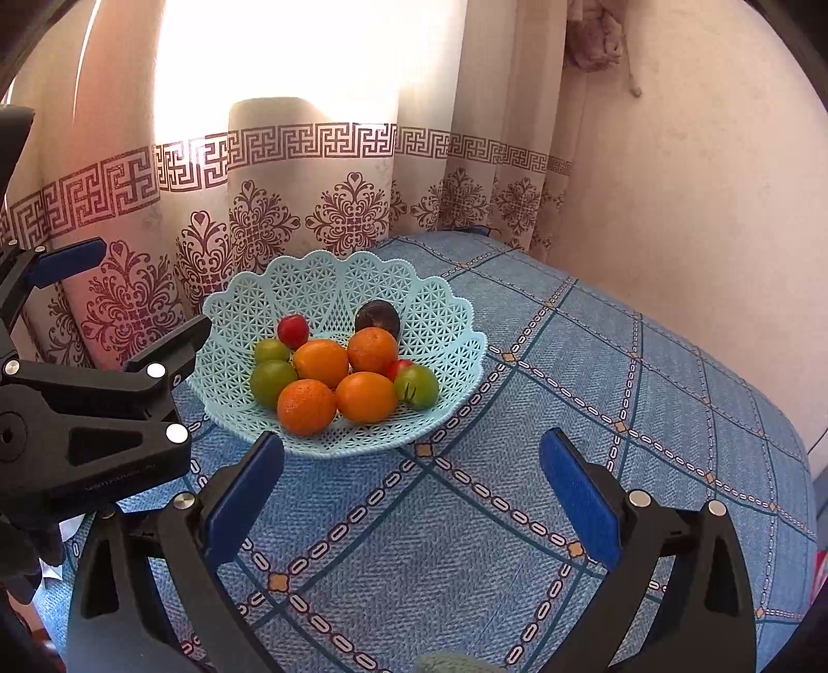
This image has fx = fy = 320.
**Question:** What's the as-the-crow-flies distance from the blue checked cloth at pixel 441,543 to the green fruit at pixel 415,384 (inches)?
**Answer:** Approx. 4.0 in

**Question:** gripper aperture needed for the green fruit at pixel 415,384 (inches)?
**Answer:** Approx. 1.1 in

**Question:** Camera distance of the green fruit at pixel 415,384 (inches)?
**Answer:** Approx. 8.1 in

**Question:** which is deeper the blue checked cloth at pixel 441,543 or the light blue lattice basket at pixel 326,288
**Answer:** The light blue lattice basket

